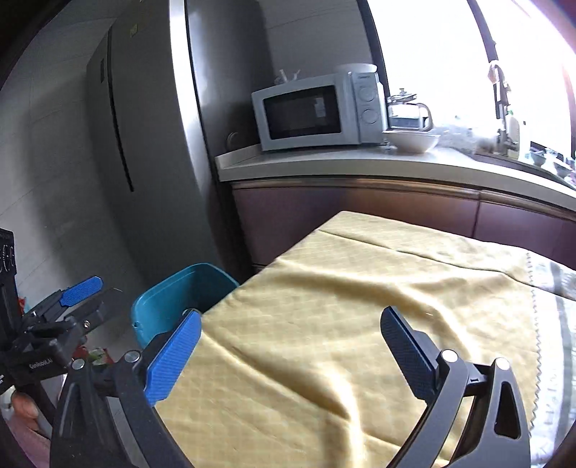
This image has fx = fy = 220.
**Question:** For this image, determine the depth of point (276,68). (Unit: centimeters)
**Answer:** Somewhere near 84.3 cm.

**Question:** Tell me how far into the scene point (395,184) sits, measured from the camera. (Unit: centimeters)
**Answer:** Maybe 46.4 cm.

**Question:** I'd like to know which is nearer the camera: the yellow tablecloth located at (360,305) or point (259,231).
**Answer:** Looks like the yellow tablecloth located at (360,305).

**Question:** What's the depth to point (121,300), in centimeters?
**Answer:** Around 12.5 cm.

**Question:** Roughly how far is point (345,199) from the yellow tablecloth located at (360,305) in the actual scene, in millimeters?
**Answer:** Estimated: 377 mm.

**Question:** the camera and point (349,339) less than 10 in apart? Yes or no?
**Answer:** yes

